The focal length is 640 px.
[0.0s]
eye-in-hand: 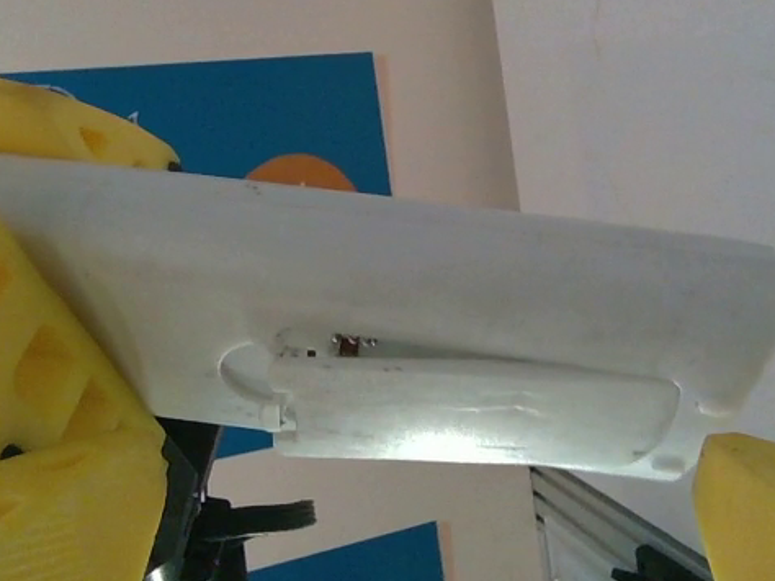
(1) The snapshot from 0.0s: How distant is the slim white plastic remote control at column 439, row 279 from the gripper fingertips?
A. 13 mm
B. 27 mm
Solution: B
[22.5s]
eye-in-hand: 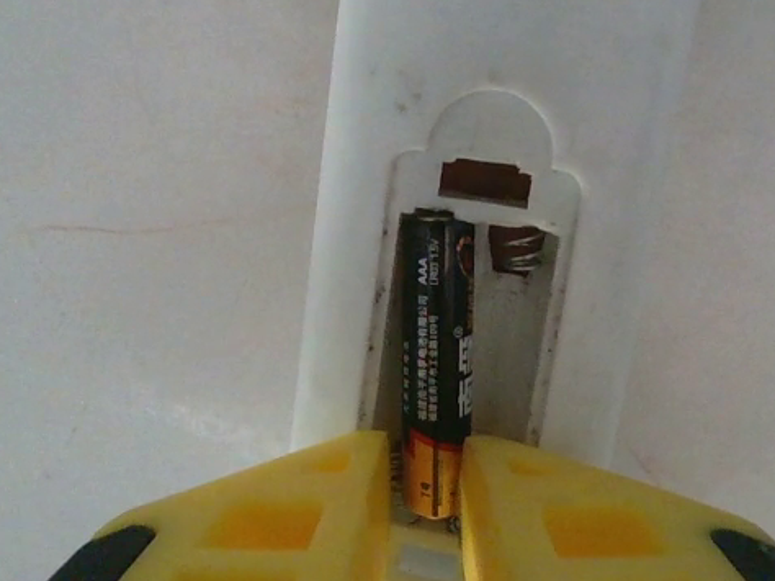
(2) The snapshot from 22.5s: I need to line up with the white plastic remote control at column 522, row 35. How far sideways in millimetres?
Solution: right by 12 mm
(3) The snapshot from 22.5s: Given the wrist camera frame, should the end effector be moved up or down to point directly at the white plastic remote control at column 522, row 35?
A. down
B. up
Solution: B
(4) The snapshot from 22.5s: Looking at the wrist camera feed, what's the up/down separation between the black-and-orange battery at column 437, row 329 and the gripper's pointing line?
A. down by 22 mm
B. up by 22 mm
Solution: B
